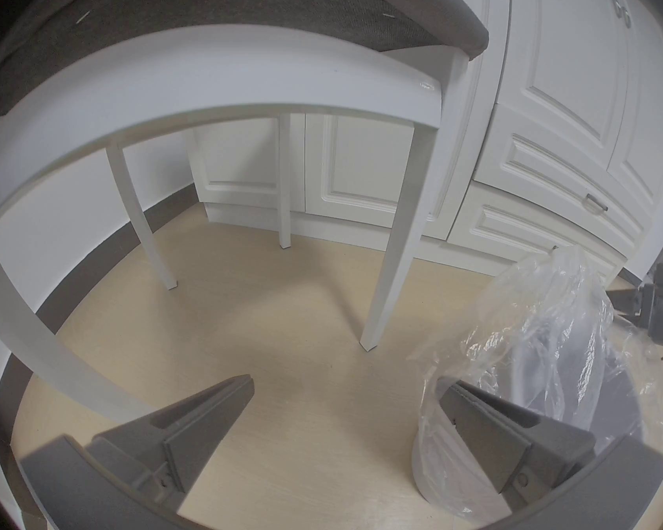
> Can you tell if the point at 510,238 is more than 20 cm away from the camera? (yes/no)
Yes
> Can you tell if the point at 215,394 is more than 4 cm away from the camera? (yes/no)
Yes
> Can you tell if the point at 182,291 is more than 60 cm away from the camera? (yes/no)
No
